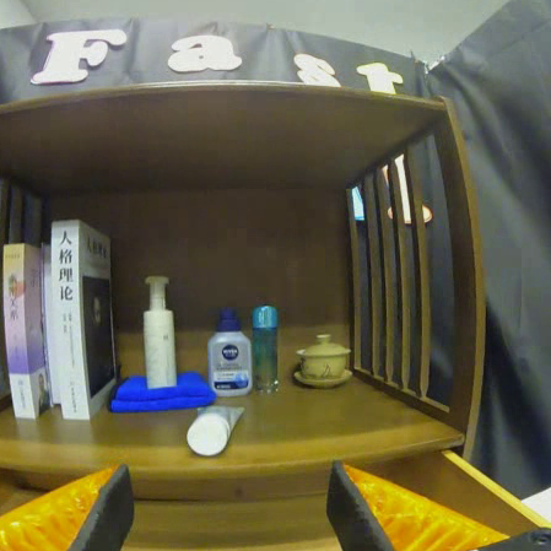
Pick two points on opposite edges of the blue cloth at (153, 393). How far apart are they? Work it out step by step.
True size ~ 12.6 cm
Endpoints: (113, 397), (210, 388)
Size in pixels = sqrt((210 - 113)**2 + (397 - 388)**2) = 97 px
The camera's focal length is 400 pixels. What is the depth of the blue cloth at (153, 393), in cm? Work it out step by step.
Depth = focal length * true size / size in pixels = 400 * 12.6 / 97 = 52.0 cm
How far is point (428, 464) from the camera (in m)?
0.348
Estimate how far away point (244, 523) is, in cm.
36.5
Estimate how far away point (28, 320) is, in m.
0.436
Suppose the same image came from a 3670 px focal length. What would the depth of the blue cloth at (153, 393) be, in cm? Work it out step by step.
Depth = focal length * true size / size in pixels = 3670 * 12.6 / 97 = 476.7 cm
